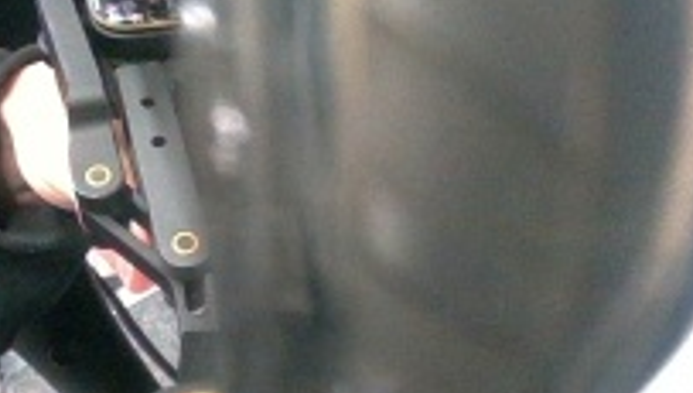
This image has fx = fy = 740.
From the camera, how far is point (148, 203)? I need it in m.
0.132m
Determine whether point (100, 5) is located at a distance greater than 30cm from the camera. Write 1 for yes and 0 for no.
0
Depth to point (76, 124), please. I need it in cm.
14.0cm
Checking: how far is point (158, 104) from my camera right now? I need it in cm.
14.5cm
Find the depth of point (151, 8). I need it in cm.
15.0cm
